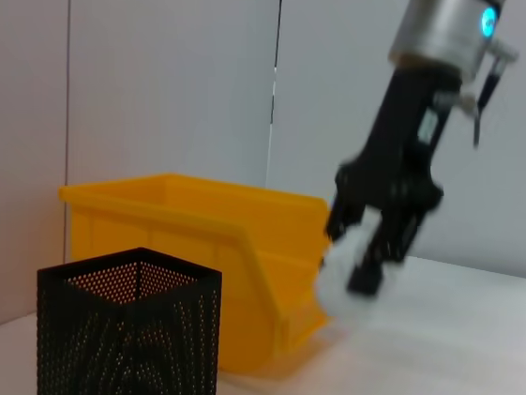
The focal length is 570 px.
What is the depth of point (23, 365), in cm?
42.5
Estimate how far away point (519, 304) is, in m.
0.640
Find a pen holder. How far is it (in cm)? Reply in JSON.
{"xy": [128, 332], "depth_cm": 27.3}
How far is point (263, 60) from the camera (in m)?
0.822
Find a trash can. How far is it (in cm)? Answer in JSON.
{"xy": [203, 248], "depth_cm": 41.8}
